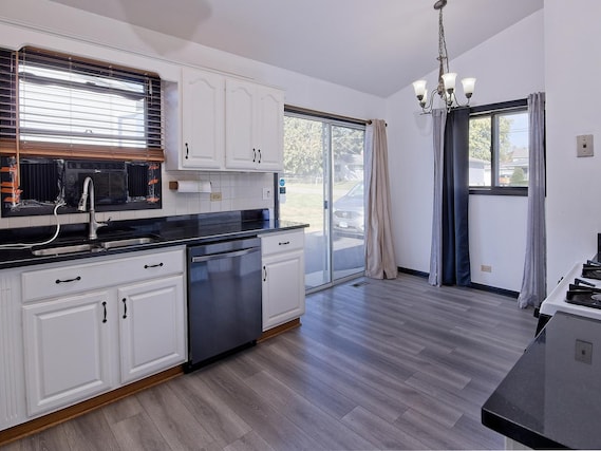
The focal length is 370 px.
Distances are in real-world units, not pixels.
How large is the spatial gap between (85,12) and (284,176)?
86.0 inches

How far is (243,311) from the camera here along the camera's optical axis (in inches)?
108

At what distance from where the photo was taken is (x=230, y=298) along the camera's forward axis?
8.70 ft

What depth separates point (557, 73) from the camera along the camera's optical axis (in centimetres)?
224

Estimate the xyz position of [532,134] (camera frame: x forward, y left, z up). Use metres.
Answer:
(3.76, -2.30, 0.90)

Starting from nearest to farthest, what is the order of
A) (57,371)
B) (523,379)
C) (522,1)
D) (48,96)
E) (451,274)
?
(523,379), (57,371), (48,96), (522,1), (451,274)

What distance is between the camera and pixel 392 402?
86.5 inches

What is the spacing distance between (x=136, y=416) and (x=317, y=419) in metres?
1.01

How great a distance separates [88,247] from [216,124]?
130 centimetres

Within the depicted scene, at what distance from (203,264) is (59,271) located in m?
0.84

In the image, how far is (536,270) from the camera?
380 centimetres

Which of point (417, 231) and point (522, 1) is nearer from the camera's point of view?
point (522, 1)

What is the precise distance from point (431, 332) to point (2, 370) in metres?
2.98

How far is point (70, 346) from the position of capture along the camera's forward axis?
1940mm

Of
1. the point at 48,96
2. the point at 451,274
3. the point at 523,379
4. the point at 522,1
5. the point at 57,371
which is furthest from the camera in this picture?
the point at 451,274

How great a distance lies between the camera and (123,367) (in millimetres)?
2150

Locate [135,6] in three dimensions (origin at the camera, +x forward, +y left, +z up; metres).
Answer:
(2.49, 1.13, 1.50)

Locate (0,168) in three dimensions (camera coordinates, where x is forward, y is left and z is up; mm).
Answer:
(2180, 1827, 347)

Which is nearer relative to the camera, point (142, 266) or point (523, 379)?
point (523, 379)

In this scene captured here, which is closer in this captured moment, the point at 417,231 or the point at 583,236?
the point at 583,236

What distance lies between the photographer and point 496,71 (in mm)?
4086

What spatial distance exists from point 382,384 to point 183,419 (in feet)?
4.04

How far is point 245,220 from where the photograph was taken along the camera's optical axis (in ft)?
11.5
